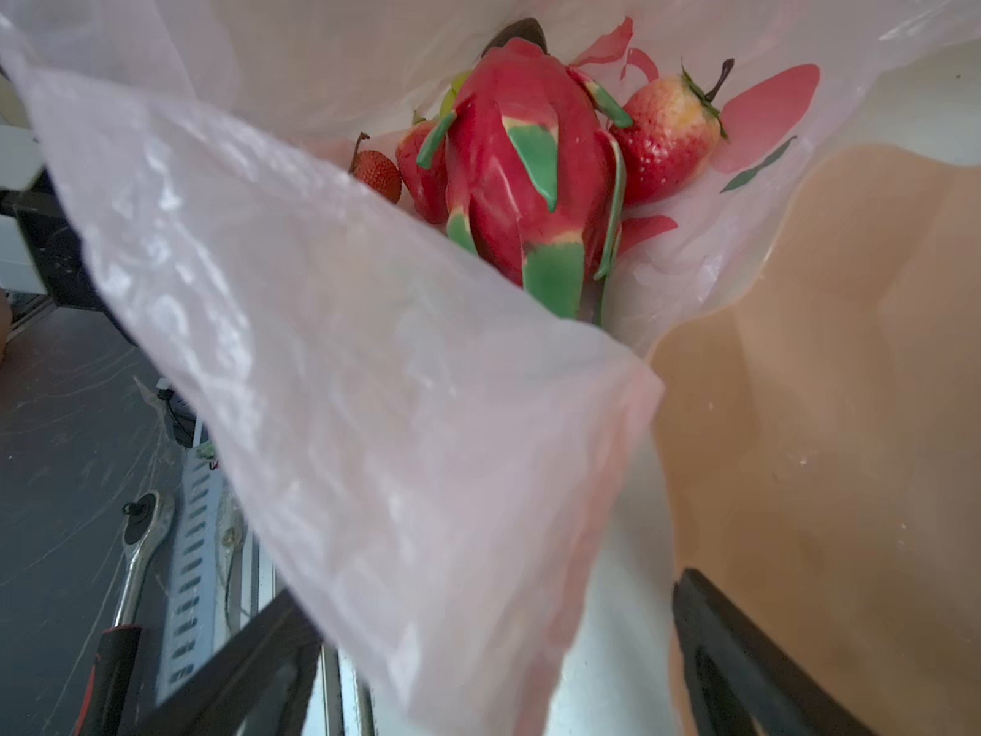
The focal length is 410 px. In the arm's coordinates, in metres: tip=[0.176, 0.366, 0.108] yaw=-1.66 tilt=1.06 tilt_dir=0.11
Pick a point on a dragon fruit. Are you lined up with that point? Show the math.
Dragon fruit: pixel (531, 151)
Where the gripper would land if lowered vertically: (570, 609)
Gap right in the picture: about 0.016 m (as if seen from straight overhead; perspective puts the point's pixel left of the landing spot)
Gap up in the picture: about 0.162 m
Picture right, in the arm's axes = (cos(yaw), sin(yaw)) = (cos(-1.66), sin(-1.66)) = (-0.089, -0.996)
Picture up, in the arm's axes = (-sin(yaw), cos(yaw)) = (0.996, -0.089)
Move = gap right * picture right + gap up * picture up = 0.016 * (-0.089, -0.996) + 0.162 * (0.996, -0.089) = (0.160, -0.030) m
Target = tip + move = (0.176, 0.366) + (0.160, -0.030) = (0.336, 0.336) m
Distance to move = sqrt(0.160^2 + (-0.030)^2) = 0.163 m
Lined up (within 0.02 m)? 0.163 >= 0.02, so no
